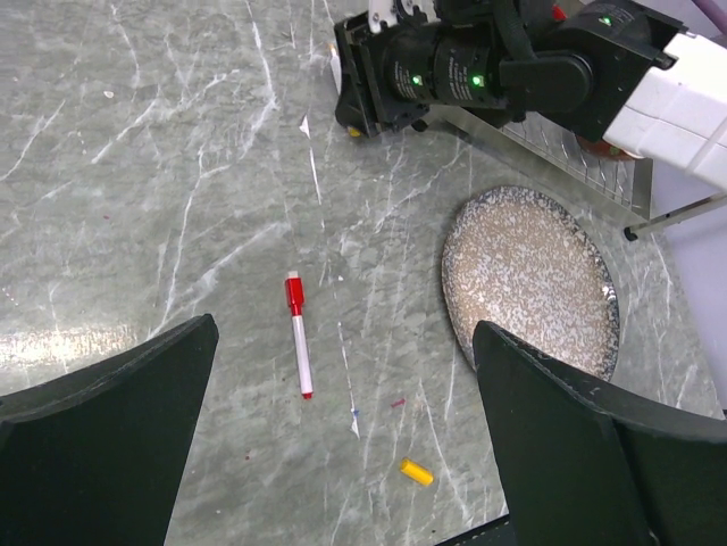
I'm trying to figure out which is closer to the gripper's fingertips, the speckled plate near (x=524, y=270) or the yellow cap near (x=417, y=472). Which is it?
The yellow cap
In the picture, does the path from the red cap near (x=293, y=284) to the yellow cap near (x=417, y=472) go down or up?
Down
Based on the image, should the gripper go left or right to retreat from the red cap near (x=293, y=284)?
Right
